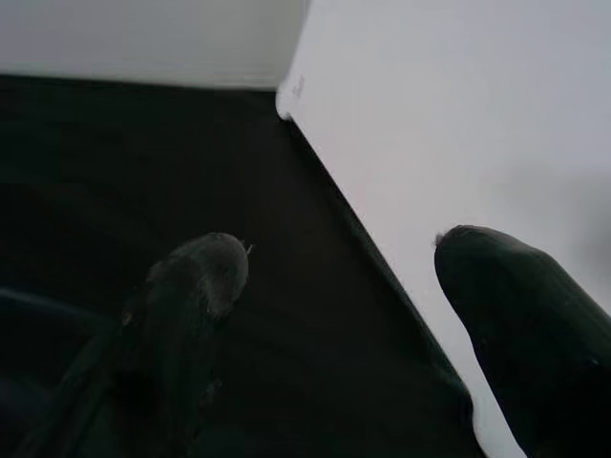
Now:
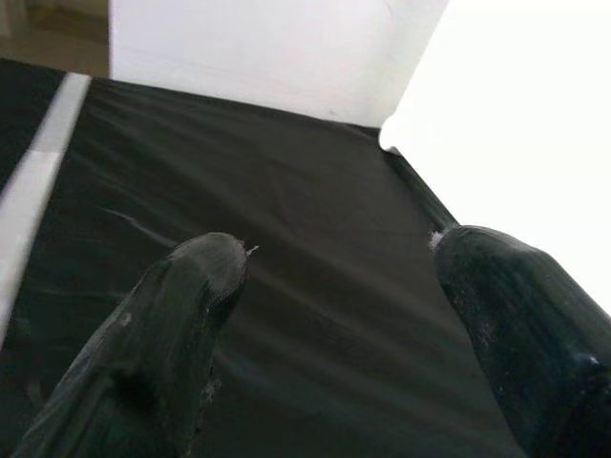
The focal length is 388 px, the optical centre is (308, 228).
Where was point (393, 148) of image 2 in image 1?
[288, 115]
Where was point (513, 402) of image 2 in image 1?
on the gripper
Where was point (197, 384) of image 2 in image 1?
on the gripper
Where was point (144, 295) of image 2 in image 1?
on the gripper
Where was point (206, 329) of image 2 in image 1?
on the gripper
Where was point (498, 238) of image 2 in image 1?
on the gripper
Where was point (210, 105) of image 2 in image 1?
[66, 91]
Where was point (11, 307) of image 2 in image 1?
out of view
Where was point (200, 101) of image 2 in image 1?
[53, 88]
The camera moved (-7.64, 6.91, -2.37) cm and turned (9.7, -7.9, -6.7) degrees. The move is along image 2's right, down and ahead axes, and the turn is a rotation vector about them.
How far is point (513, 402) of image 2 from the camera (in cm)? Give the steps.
In image 1: it moves with the camera, so can't triangulate
Depth by eye: about 6.9 cm
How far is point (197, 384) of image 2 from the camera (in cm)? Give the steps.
In image 1: it moves with the camera, so can't triangulate
Depth by eye: about 7.1 cm
